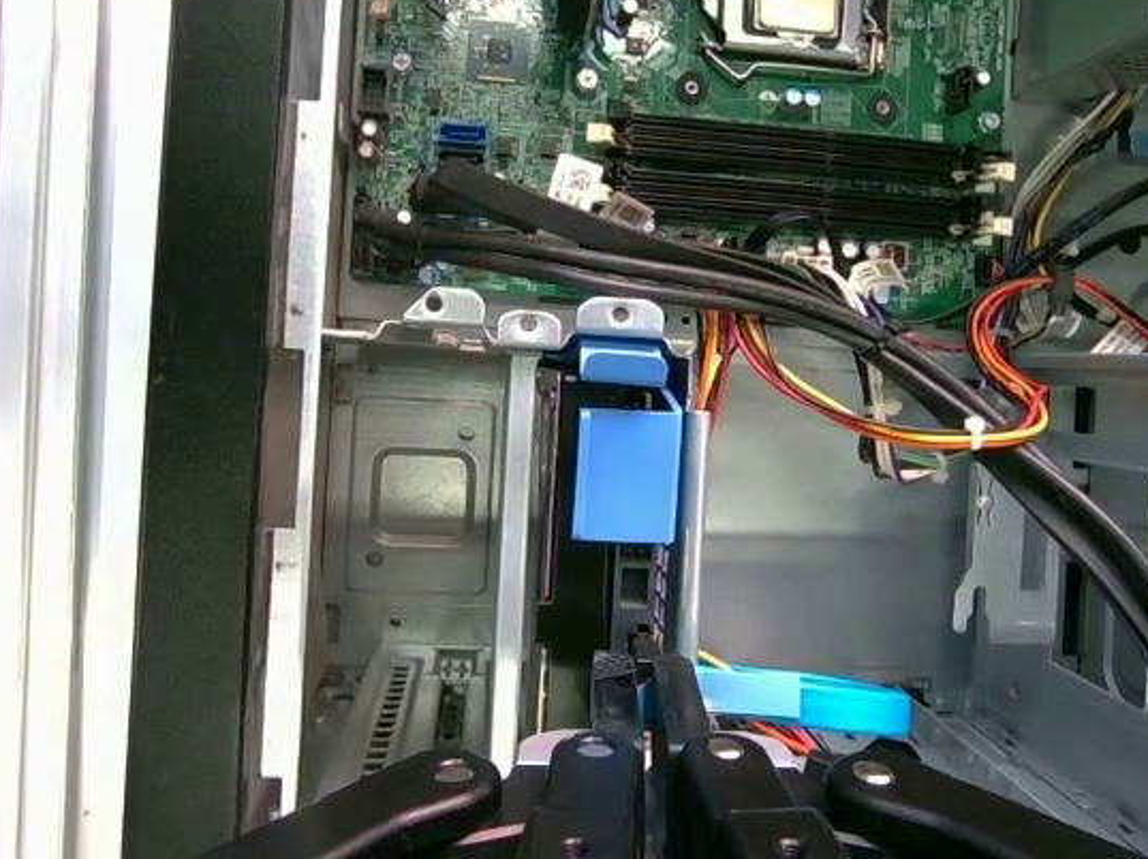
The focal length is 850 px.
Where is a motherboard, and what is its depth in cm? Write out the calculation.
Location: (683, 35)
Endpoints: (358, 66), (1006, 75)
Size in the image = √((1006 - 358)² + (75 - 66)²) = 648 px
Real size ≈ 24.6 cm
Distance from the camera = focal length × real size / size in the image = 850 × 24.6 / 648 = 32.3 cm
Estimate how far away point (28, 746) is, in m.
0.299
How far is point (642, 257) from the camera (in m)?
0.241
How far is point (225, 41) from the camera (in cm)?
14.2
